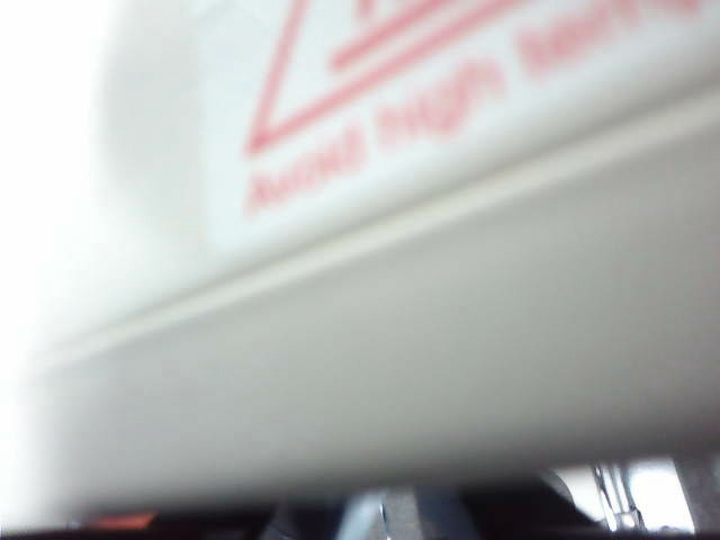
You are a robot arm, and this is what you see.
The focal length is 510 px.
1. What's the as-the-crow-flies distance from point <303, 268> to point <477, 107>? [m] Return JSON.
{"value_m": 0.062}
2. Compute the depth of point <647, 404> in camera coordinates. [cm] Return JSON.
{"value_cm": 6.9}
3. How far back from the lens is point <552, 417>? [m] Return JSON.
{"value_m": 0.070}
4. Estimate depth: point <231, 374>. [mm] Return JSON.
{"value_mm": 125}
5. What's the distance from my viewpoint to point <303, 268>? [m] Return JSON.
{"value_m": 0.125}
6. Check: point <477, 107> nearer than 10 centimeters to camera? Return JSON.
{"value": true}
